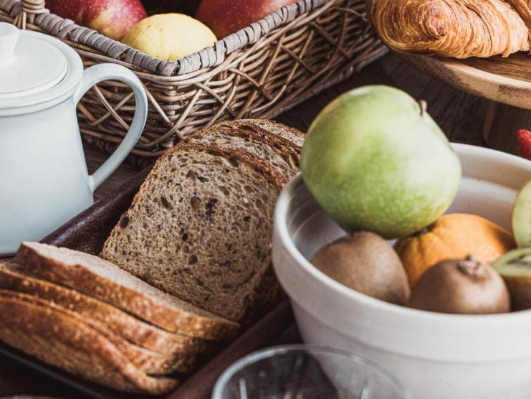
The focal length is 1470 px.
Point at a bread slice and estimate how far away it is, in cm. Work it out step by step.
Pixel: (122, 290)
Edge pixels: (21, 249), (233, 334)
Apparent size = √((233 − 21)² + (334 − 249)²) = 228 px
Real size ≈ 12.1 cm
Depth = focal length × real size / apparent size = 1470 × 12.1 / 228 = 78.0 cm
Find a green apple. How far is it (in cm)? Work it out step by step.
Pixel: (379, 163)
Edge pixels: (313, 120), (447, 207)
Apparent size = √((447 − 313)² + (207 − 120)²) = 160 px
Real size ≈ 8.2 cm
Depth = focal length × real size / apparent size = 1470 × 8.2 / 160 = 75.3 cm
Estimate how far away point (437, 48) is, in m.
0.97
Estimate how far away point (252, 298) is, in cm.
82.3
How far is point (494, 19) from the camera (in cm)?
97.1
